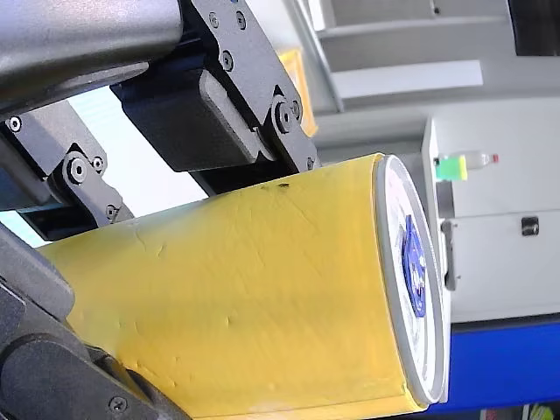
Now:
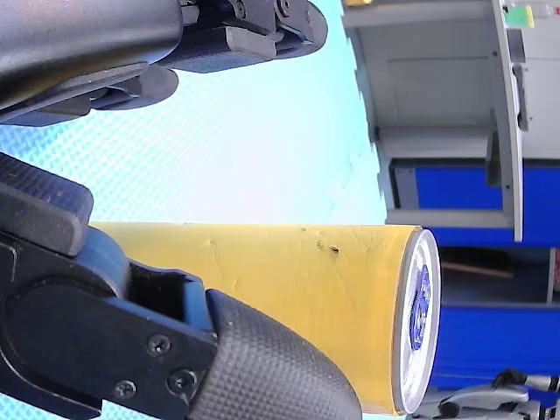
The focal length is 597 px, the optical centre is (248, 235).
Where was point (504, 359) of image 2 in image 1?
out of view
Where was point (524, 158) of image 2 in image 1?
[451, 323]
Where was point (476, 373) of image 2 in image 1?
out of view
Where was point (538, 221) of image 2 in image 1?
[464, 385]
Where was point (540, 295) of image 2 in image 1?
out of view
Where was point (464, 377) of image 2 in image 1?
out of view
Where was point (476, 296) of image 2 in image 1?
out of view
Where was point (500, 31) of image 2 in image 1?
[428, 183]
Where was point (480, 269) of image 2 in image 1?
out of view
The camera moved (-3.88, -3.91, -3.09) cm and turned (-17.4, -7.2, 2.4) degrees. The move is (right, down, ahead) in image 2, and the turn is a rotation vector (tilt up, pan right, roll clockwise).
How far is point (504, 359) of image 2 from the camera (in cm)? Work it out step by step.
Same point in image 1: out of view, so can't triangulate
Estimated depth ≈ 262.3 cm
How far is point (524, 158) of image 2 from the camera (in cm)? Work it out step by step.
Same point in image 1: (451, 323)
Lens distortion: too large to triangulate
Estimated depth ≈ 218.5 cm
